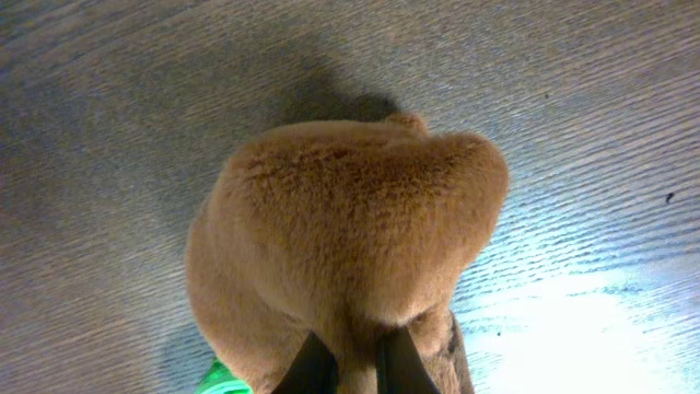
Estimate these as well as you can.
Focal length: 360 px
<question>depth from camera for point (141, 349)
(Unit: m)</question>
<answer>0.155 m</answer>
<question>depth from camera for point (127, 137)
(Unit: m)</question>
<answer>0.135 m</answer>
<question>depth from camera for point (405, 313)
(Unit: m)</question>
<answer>0.080 m</answer>
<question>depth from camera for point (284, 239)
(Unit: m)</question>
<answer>0.085 m</answer>
